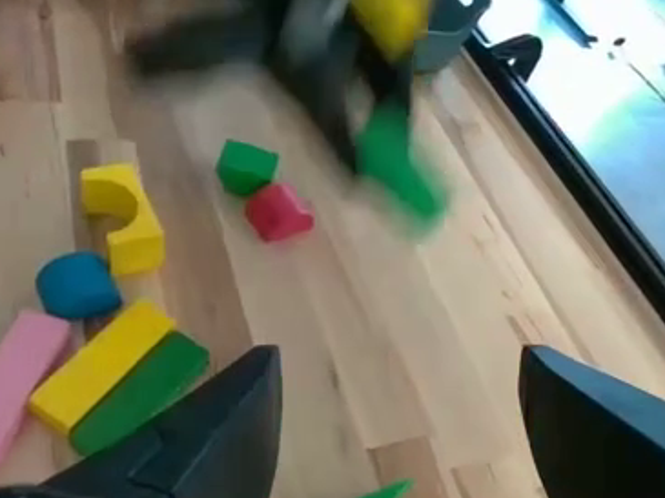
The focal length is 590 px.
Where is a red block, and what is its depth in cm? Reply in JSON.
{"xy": [277, 214], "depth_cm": 38.4}
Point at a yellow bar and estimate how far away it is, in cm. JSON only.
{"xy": [88, 376], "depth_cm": 28.2}
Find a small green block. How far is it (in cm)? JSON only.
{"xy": [172, 365], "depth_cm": 30.0}
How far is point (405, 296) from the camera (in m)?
0.395
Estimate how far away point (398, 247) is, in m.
0.423
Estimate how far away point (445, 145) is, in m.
0.520
